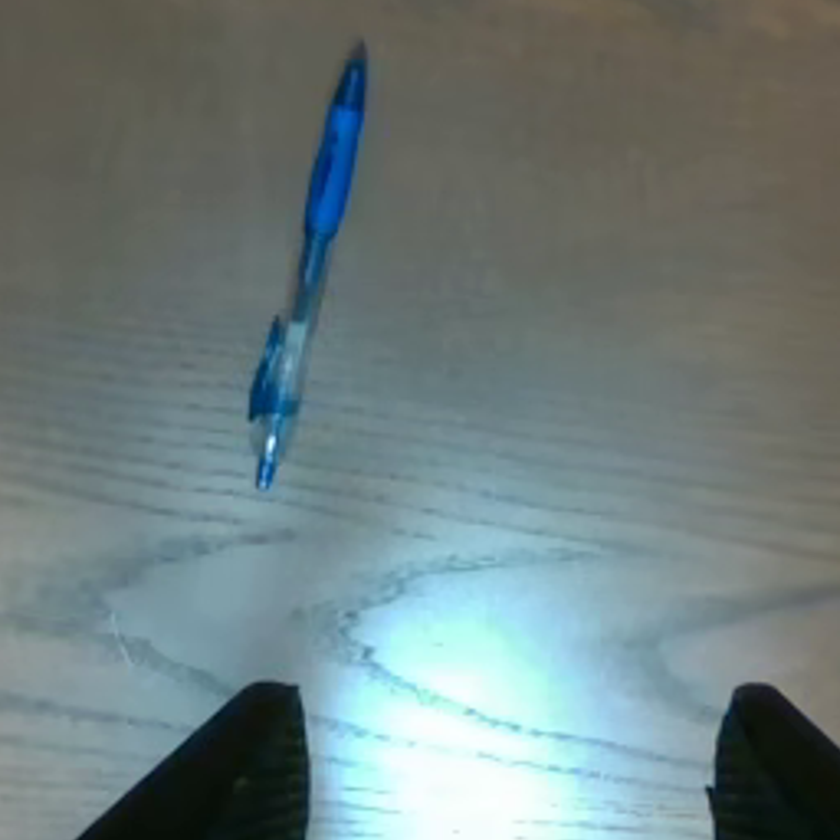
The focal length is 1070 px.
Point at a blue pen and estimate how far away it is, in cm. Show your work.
Location: (280, 375)
Endpoints: (256, 476), (361, 43)
Apparent span = √((361 − 256)² + (476 − 43)²) = 446 px
Physical span ≈ 14.7 cm
Depth = focal length × physical span ÷ apparent span = 1070 × 14.7 ÷ 446 = 35.3 cm
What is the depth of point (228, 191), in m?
0.343
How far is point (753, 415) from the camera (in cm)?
37.2
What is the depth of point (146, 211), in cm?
34.3
